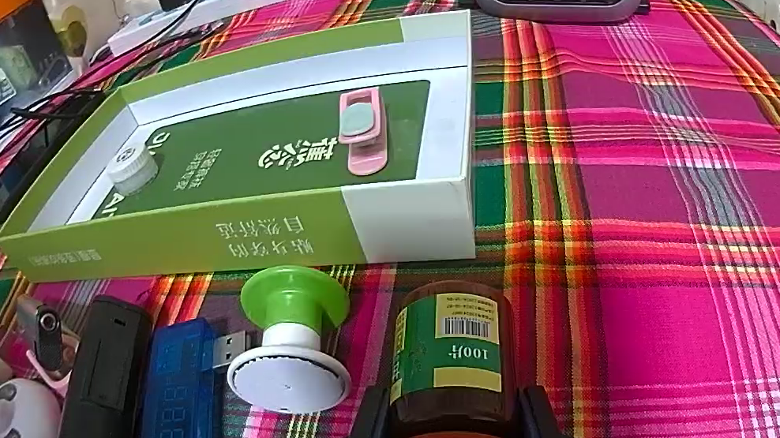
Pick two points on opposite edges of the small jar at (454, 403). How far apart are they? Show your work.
True size ≈ 2.7 cm
Opposite edges: (391, 406), (514, 401)
Apparent size = √((514 - 391)² + (406 - 401)²) = 123 px
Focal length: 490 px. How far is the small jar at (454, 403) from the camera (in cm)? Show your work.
Distance = focal length × true size / apparent size = 490 × 2.7 / 123 = 10.8 cm
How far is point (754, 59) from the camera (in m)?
0.247
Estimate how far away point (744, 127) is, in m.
0.198
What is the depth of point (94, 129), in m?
0.236
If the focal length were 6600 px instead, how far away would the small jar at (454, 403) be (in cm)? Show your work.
Distance = focal length × true size / apparent size = 6600 × 2.7 / 123 = 144.9 cm
